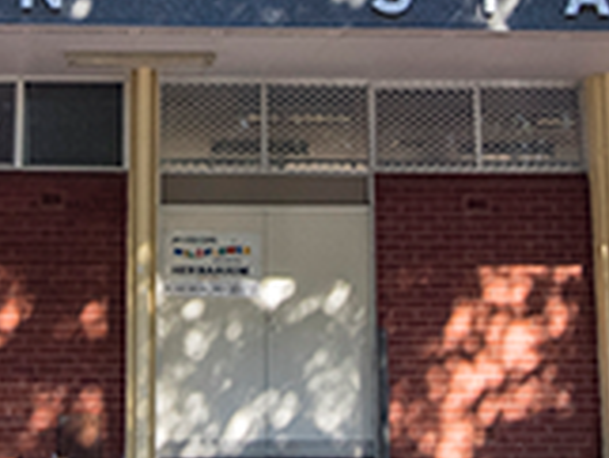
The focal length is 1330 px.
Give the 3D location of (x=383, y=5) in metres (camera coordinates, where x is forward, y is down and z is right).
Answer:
(8.95, -1.49, 0.47)

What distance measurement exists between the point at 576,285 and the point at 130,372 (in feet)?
12.1

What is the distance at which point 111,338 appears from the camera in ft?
33.7

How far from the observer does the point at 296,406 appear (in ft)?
34.8

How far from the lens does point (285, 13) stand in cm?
888

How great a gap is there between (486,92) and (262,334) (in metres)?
2.72

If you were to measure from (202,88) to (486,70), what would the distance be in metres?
2.23

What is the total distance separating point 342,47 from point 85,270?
104 inches

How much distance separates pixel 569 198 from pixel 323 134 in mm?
2045

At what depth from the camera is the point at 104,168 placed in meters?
10.5

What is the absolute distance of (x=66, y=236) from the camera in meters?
10.3

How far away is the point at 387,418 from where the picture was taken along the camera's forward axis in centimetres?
1052

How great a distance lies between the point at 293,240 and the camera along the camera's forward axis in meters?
10.8

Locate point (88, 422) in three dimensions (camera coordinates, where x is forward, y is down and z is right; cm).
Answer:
(1013, 149, -171)

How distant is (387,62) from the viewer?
1024 cm

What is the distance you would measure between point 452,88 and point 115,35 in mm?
3105

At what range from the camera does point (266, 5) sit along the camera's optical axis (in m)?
8.87

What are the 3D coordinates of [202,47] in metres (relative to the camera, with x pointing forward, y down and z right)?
(9.66, -1.33, -0.79)
